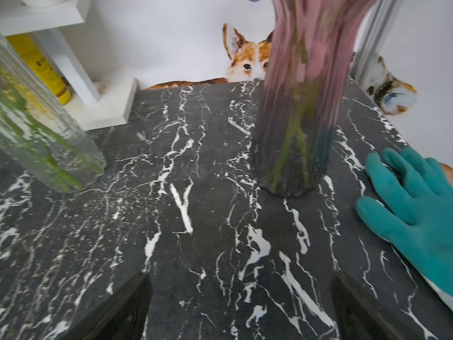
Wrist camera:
My fingers vs the teal glove: how far apart, left to right? (in cm)
right by 20.6 centimeters
How far ahead along the tool axis is the teal glove from the TCP? (in cm)
9.7 centimeters
